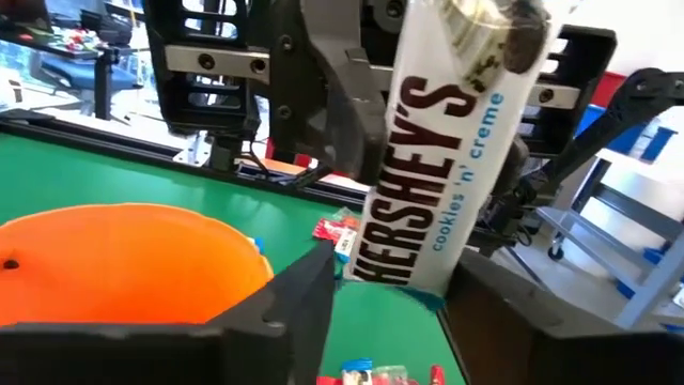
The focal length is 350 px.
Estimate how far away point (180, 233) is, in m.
0.279
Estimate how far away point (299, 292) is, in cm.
7.0
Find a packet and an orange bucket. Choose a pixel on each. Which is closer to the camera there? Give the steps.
Packet: pixel (476, 43), depth ≈ 6.3 cm
Orange bucket: pixel (126, 263), depth ≈ 27.2 cm
Depths: 6.3 < 27.2
Closer to the camera: packet
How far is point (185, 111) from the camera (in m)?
0.140
